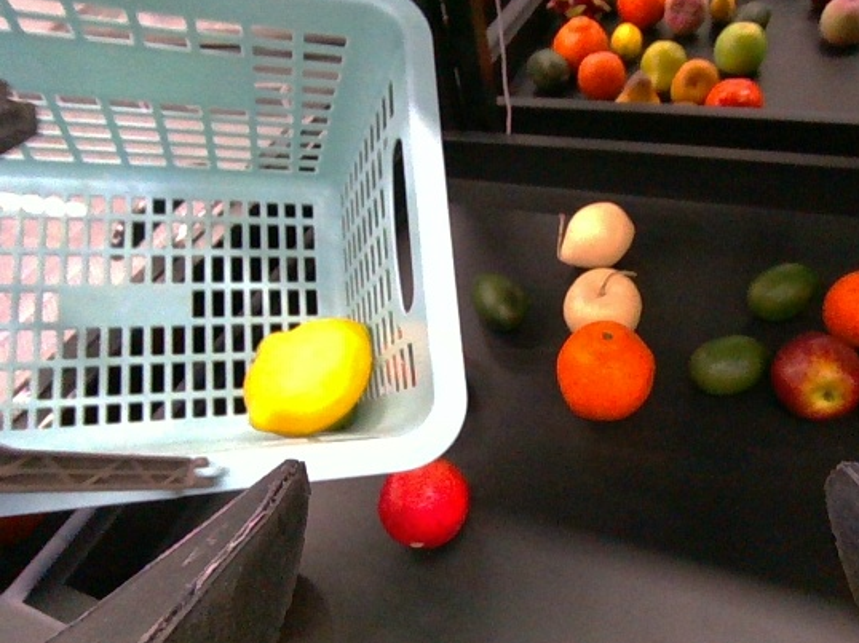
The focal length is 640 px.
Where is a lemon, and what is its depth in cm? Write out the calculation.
Location: (308, 374)
Edge pixels: (245, 377), (371, 377)
Apparent span = 371 - 245 = 126 px
Real span ≈ 8.2 cm
Distance from the camera = focal length × real span / apparent span = 640 × 8.2 / 126 = 41.7 cm
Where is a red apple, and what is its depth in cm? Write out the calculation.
Location: (425, 504)
Edge pixels: (382, 522), (468, 493)
Apparent span = √((468 - 382)² + (522 - 493)²) = 91 px
Real span ≈ 7.4 cm
Distance from the camera = focal length × real span / apparent span = 640 × 7.4 / 91 = 52.0 cm
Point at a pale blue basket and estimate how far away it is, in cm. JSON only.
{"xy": [192, 145], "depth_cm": 44.8}
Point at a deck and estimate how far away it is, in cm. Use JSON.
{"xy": [641, 589], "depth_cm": 52.5}
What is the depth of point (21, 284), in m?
0.421
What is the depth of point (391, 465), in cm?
30.8
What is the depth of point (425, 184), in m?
0.335
